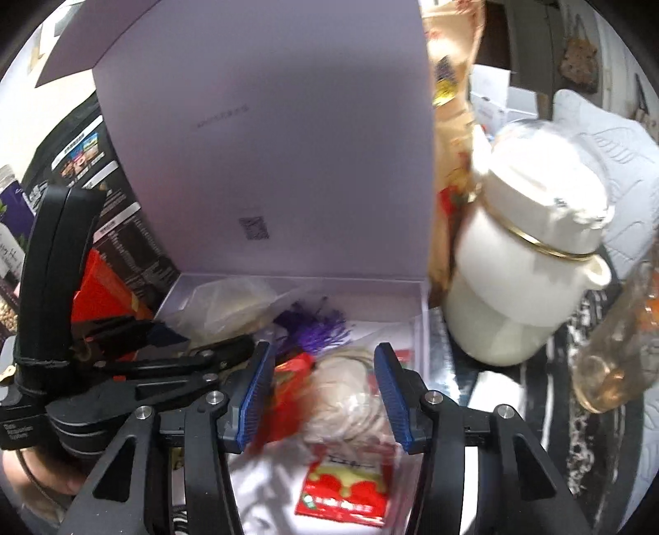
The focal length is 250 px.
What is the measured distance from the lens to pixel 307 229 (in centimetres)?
15.3

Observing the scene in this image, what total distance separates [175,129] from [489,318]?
0.729 feet

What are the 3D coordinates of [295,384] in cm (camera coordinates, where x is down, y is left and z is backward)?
(6.9, 1.9, -15.8)

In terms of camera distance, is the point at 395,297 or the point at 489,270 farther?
the point at 395,297

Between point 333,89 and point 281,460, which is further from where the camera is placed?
point 281,460

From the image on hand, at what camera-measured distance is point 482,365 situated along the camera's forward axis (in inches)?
6.31

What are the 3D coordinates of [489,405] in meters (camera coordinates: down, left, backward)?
(0.083, -0.110, -0.127)

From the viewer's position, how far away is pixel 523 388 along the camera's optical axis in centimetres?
14.1

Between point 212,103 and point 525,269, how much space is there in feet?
0.590

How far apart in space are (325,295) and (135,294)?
215mm

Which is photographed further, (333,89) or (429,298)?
(429,298)

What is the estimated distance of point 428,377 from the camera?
119 mm

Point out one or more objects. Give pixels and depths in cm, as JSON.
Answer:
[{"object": "red sachet", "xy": [346, 490], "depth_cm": 12.1}, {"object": "red snack packet", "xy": [288, 391], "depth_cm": 15.6}, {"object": "white jar", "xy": [523, 264], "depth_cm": 9.2}, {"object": "lilac box", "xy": [424, 313], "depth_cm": 14.6}]

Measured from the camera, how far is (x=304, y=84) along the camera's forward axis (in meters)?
0.090

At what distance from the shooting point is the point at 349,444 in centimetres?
12.6

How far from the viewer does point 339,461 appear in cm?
13.5

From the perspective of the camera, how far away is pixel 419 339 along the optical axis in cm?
14.1

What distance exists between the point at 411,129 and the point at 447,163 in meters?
0.029
